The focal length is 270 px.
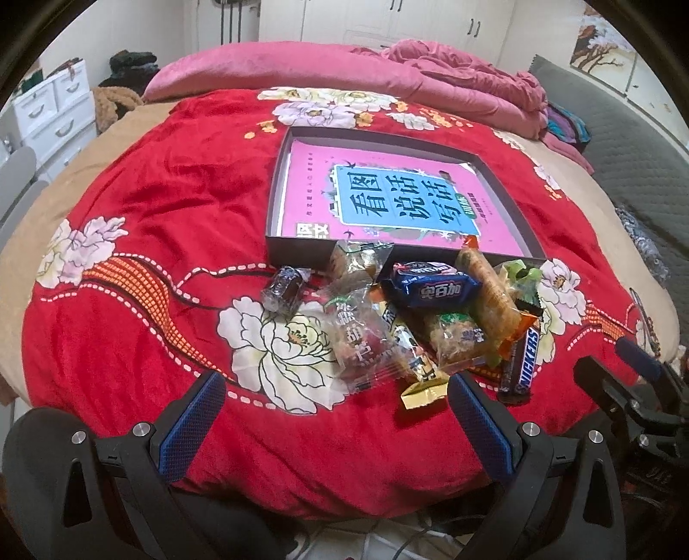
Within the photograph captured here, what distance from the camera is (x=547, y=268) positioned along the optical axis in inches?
10.33

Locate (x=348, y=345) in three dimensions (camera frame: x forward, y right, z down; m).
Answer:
(0.160, 0.005, 0.031)

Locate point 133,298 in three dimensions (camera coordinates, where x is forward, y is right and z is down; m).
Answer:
(0.176, -0.174, 0.003)

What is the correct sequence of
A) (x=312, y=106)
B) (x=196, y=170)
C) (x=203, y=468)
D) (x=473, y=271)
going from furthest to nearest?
(x=312, y=106) > (x=196, y=170) > (x=473, y=271) > (x=203, y=468)

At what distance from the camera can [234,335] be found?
0.164 metres

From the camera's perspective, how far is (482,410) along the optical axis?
0.078 metres

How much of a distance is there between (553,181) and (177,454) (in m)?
0.718

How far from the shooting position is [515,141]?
0.515 meters

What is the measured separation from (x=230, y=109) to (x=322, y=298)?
0.449 meters

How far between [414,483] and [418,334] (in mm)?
113

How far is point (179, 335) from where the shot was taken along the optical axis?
0.164 metres

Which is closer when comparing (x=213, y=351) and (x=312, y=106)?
(x=213, y=351)

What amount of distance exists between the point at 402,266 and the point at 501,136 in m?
0.604

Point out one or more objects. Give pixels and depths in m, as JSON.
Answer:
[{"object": "pink book", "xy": [388, 198], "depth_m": 0.288}, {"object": "blue candy pack", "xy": [435, 289], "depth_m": 0.174}, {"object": "orange cracker pack", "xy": [495, 302], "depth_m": 0.165}, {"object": "shallow dark box", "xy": [297, 254], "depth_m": 0.209}, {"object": "red flowered bedspread", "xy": [151, 241], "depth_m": 0.208}]

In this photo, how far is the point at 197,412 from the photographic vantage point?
8.0 centimetres

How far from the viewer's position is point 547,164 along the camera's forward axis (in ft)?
1.944

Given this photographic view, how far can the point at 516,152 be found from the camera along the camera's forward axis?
45.7 cm

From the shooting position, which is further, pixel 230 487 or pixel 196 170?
pixel 196 170
